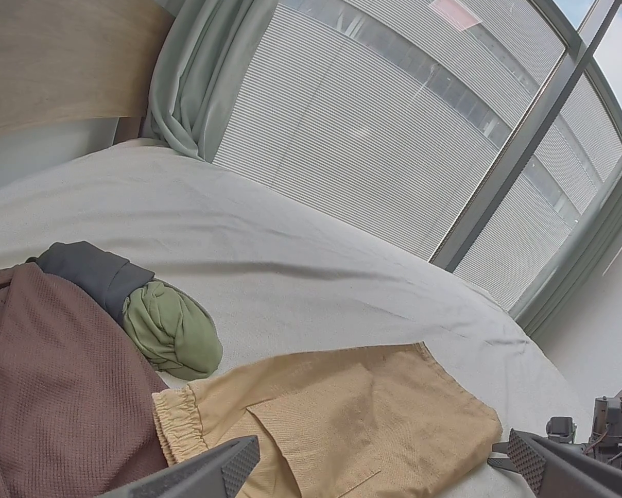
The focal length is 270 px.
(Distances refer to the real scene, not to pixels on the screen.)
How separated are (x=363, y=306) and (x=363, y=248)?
1.438 feet

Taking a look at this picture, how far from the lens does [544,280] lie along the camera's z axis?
1.314 metres

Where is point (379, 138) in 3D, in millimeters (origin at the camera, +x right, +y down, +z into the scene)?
(294, -521, 1200)

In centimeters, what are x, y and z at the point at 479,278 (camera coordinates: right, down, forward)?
(101.8, 15.2, 140.9)

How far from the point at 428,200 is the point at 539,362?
0.961 m

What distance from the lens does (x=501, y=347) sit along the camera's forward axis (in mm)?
697

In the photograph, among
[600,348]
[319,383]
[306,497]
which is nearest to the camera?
[306,497]

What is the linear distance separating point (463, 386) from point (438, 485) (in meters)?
0.280

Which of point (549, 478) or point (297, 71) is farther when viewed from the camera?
point (297, 71)

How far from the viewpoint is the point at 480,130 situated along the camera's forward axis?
1.183 meters

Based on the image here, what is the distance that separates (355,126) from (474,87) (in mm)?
651

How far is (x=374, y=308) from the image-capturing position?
573 millimetres

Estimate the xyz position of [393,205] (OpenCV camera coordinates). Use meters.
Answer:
(0.407, -0.230, 1.326)

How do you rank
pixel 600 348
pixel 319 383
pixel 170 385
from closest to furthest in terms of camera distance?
pixel 170 385 < pixel 319 383 < pixel 600 348

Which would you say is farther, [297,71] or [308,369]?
[297,71]

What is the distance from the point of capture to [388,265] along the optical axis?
92.5 centimetres

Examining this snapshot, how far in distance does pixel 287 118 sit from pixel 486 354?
46.49 inches

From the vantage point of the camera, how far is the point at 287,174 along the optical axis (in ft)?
4.060

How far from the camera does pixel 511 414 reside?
37.9cm

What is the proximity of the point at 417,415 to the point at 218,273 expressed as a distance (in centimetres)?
39.2

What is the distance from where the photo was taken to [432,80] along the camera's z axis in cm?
109.6

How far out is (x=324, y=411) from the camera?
0.247 metres

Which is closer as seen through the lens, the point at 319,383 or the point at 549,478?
the point at 549,478
